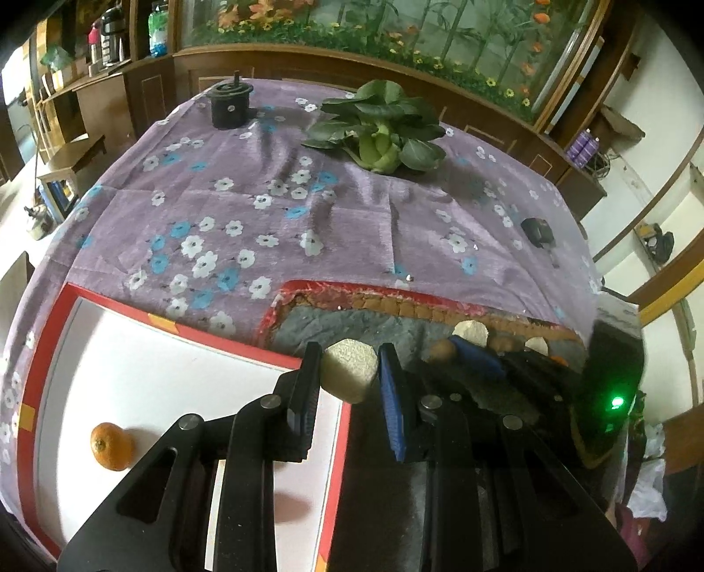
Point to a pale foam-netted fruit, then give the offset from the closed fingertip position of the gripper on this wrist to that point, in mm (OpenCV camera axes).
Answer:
(348,370), offset (0, 1, -18)

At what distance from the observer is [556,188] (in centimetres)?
50.3

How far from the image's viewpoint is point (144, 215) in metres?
0.222

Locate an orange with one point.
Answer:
[111, 445]

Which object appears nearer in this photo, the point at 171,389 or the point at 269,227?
the point at 171,389

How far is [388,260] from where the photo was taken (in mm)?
258

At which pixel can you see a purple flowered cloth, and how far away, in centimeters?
(352, 229), 27.0 centimeters

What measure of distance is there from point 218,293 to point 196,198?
4.92 inches

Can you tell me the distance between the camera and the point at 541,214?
41.2cm

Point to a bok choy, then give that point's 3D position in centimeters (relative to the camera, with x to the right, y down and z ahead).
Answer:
(381, 128), at (3.8, -18.8, 28.0)

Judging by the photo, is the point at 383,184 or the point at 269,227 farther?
the point at 383,184

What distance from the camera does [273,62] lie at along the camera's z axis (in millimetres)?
812

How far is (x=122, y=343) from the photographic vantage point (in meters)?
0.155

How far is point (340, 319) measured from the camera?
8.12 inches

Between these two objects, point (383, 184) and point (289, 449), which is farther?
point (383, 184)

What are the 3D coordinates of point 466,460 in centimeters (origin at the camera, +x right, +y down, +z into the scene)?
(2.9, 4.3, 5.3)

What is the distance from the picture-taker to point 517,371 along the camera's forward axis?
0.168m

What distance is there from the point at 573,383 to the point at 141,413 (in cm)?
31.5

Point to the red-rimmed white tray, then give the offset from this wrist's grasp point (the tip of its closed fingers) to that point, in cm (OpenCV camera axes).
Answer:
(184,331), offset (-11.0, -0.5, 2.6)

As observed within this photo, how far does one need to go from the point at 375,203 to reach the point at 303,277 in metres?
0.129

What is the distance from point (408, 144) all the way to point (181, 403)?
32.9 centimetres

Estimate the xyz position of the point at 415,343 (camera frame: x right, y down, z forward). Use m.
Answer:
(0.054, 0.045, 0.211)
